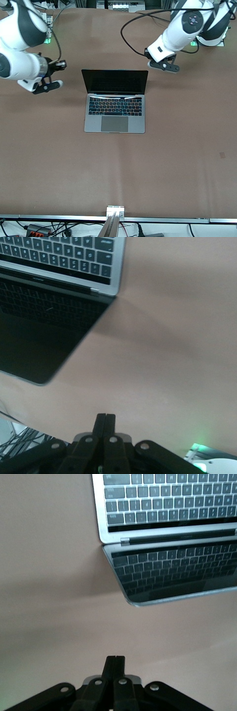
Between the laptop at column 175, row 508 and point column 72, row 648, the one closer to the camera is the laptop at column 175, row 508.
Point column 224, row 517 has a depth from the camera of 336 millimeters.
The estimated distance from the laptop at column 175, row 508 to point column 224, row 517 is 99 millimeters.
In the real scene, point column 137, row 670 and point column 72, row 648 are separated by 154 millimeters, point to point.
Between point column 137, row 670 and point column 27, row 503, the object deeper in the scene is point column 137, row 670.
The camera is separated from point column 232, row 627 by 431 millimeters.
